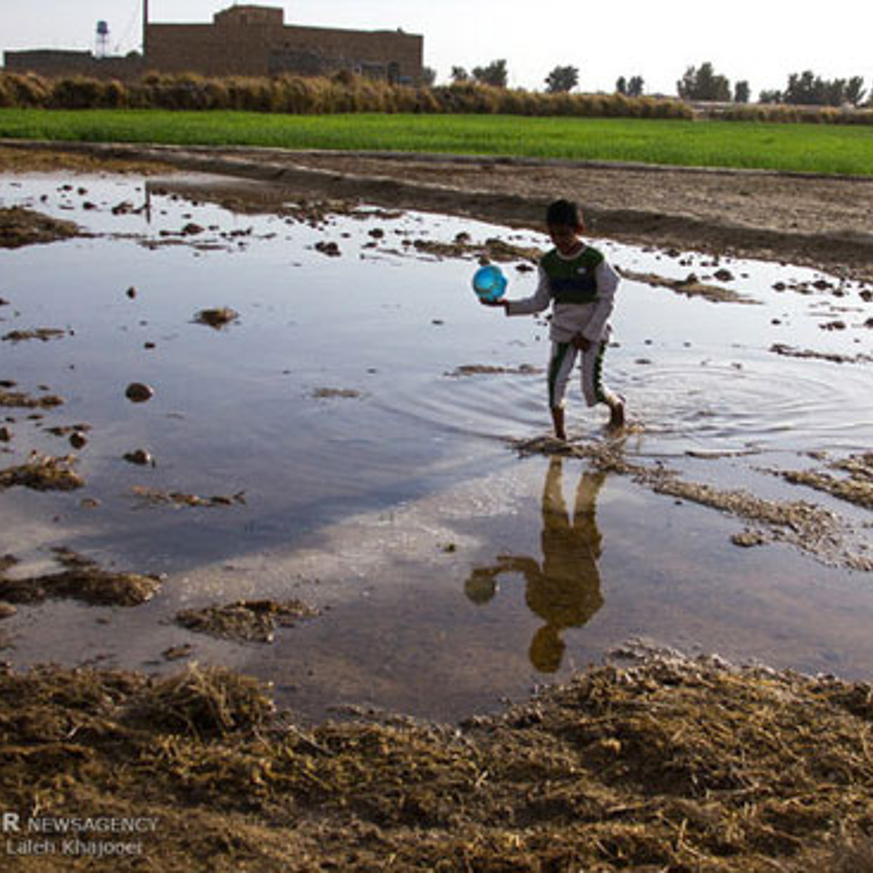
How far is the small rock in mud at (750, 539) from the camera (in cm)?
505.1
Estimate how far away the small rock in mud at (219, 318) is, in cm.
914.8
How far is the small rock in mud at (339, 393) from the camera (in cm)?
720.1
